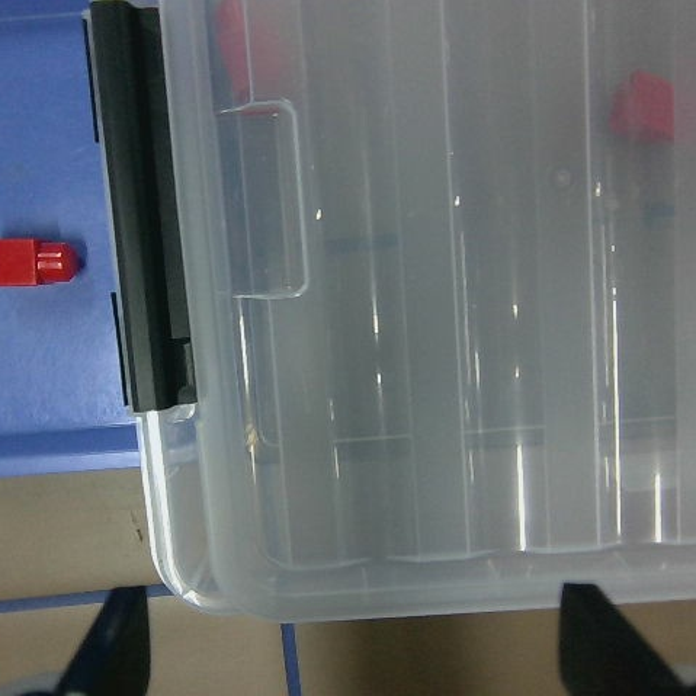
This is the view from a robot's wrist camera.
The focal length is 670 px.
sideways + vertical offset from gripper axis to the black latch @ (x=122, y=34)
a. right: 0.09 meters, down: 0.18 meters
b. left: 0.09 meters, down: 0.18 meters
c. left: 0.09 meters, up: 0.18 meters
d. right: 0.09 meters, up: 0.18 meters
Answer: c. left: 0.09 meters, up: 0.18 meters
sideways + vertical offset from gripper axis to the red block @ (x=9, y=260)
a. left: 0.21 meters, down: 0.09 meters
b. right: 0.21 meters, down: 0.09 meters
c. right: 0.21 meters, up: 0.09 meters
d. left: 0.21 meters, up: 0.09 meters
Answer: d. left: 0.21 meters, up: 0.09 meters
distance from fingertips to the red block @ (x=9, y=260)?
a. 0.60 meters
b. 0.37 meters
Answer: b. 0.37 meters
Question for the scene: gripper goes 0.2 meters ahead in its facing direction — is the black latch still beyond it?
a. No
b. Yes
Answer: a. No
